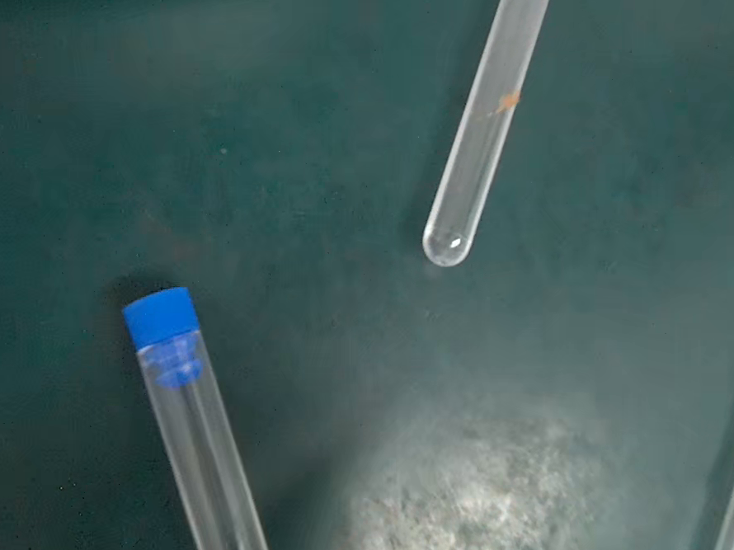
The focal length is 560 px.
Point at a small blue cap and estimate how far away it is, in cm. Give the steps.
Location: (162, 315)
Edges: (128, 328), (193, 306)
Span in pixels = sqrt((193 - 128)**2 + (328 - 306)**2) = 69 px
True span ~ 1.5 cm
Distance = focal length * true span / span in pixels = 560 * 1.5 / 69 = 12.2 cm
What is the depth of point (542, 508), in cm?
16.1
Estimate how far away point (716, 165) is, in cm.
19.7
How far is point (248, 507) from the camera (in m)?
0.139
